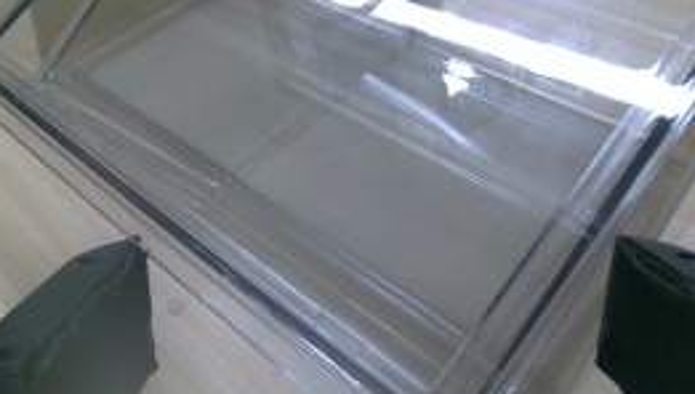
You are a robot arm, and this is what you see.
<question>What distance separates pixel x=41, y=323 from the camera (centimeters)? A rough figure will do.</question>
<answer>7 centimeters</answer>
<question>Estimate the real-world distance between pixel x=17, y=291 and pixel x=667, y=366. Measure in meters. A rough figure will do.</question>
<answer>0.20 meters</answer>
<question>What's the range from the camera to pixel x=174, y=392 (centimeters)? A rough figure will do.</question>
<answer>17 centimeters</answer>
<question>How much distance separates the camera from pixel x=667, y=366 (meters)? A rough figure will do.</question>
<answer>0.08 meters</answer>
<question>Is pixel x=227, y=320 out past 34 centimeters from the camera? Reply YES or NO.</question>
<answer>NO</answer>
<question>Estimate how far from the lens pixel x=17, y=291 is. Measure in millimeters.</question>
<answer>199 millimeters</answer>
